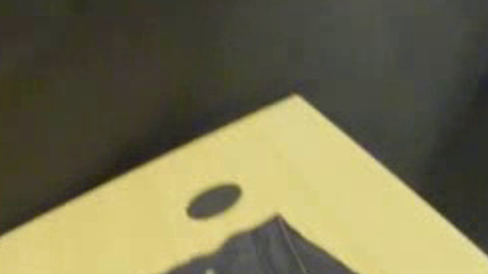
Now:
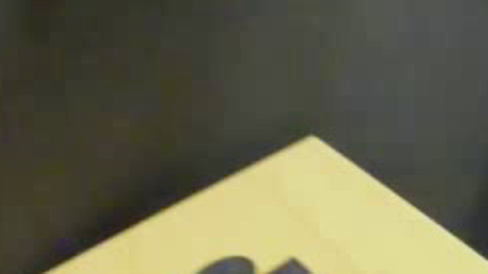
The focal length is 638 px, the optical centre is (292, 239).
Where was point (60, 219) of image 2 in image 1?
[92, 155]
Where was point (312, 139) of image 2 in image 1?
[297, 100]
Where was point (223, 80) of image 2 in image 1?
[226, 50]
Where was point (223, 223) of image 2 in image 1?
[221, 165]
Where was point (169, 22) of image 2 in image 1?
[185, 4]
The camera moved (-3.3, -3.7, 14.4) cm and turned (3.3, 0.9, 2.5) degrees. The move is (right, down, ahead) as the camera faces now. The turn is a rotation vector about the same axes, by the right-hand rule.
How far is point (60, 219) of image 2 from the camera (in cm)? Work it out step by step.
Match in image 1: (92, 155)
Lens distortion: too large to triangulate
Depth by eye ≈ 54.2 cm
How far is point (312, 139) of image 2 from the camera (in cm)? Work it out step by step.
Match in image 1: (297, 100)
Lens distortion: too large to triangulate
Depth by eye ≈ 57.9 cm
